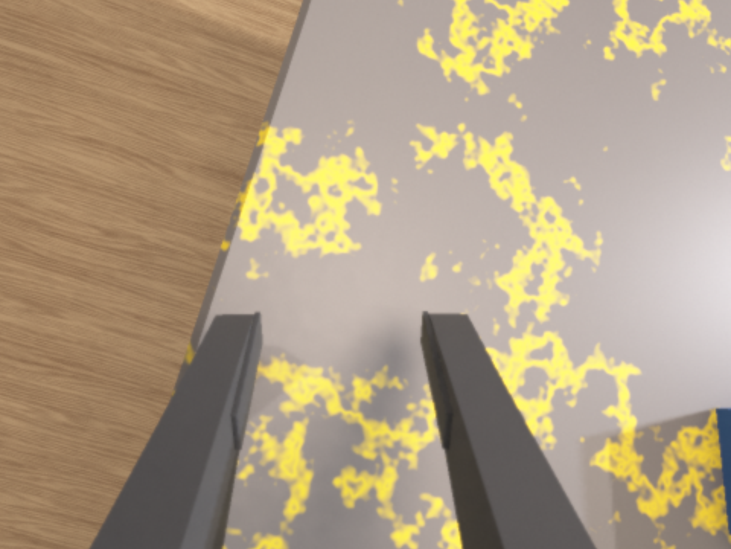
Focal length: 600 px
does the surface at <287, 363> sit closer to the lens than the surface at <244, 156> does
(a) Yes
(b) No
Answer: a
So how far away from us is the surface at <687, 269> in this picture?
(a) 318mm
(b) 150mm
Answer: b
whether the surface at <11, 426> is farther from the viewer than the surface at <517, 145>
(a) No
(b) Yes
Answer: b
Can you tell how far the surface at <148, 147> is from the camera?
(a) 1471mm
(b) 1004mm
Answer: b
